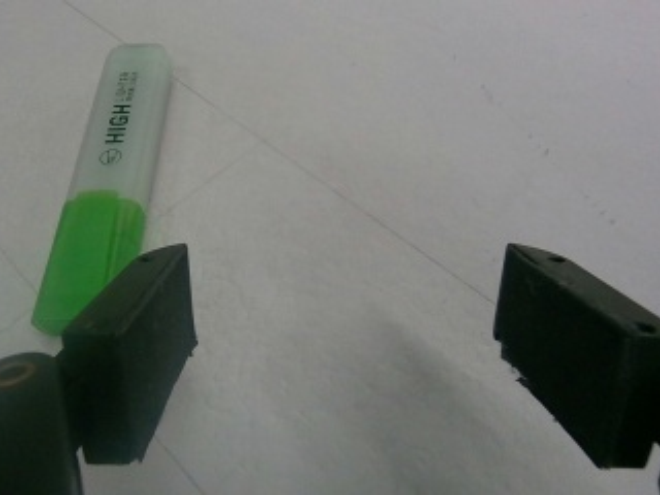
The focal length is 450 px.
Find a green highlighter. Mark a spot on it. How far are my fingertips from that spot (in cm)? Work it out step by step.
Where the fingertips would meet: at (340, 273), depth ≈ 11.2 cm
Green highlighter: at (100, 232), depth ≈ 13.0 cm
Ahead = object depth - fingertip depth = 13.0 - 11.2 = 1.8 cm
Right of the fingertips ≈ -6.8 cm
Down from the fingertips ≈ -1.1 cm
Straight-line distance = √(ahead² + right² + down²) = √(1.8² + (-6.8)² + (-1.1)²) = 7.1 cm
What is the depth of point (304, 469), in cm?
11.3
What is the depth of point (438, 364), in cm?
12.8
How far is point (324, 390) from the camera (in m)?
0.123
